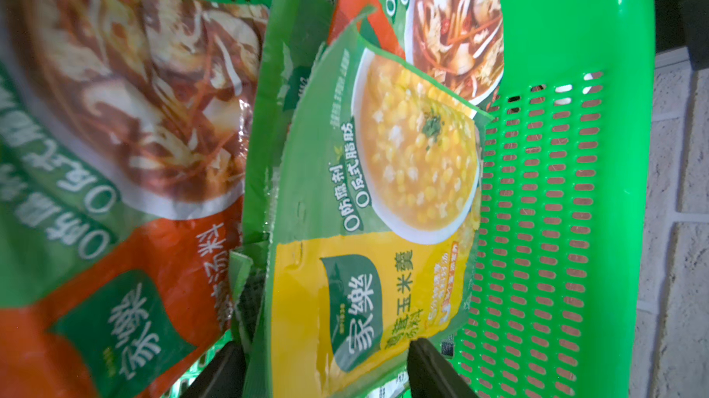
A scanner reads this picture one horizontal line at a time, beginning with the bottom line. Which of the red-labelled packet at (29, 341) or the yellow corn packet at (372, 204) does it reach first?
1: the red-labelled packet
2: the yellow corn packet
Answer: 1: the red-labelled packet
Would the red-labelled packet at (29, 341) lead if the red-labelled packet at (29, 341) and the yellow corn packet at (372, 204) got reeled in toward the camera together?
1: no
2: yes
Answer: 2: yes
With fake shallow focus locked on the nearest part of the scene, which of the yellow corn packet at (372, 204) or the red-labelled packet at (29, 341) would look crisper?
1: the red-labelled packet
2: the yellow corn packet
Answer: 1: the red-labelled packet
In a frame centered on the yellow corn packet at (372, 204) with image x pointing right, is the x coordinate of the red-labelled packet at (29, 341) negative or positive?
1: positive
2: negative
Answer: 2: negative
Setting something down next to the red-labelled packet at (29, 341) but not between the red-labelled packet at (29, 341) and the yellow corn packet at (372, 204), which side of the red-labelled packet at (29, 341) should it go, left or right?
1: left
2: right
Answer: 1: left
